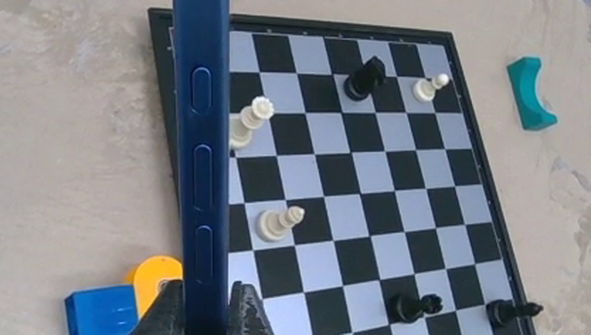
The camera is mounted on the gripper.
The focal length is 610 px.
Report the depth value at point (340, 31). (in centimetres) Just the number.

55

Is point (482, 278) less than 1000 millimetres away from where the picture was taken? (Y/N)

Y

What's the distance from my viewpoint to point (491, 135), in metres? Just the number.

0.64

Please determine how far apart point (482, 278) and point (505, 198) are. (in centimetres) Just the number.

11

